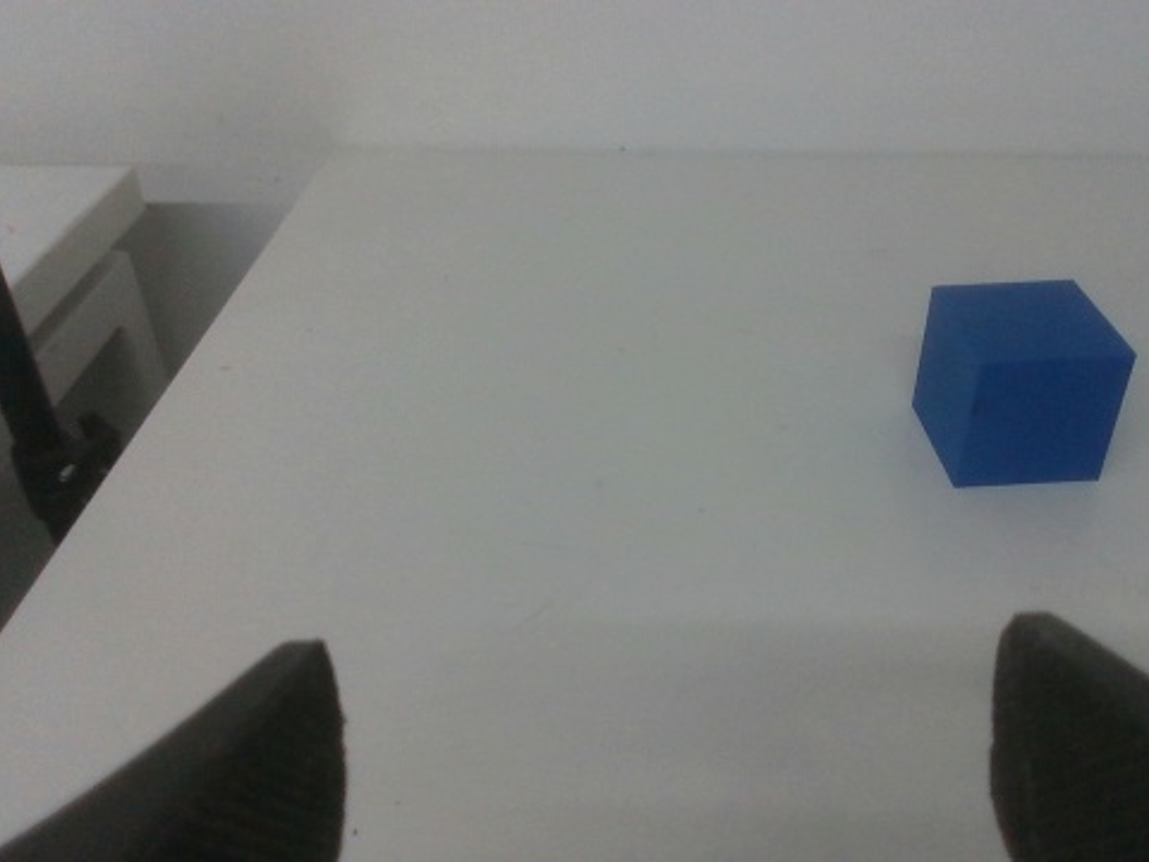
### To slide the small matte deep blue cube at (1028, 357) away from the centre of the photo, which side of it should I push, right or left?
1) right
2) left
2

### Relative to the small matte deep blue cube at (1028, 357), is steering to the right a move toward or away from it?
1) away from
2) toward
2

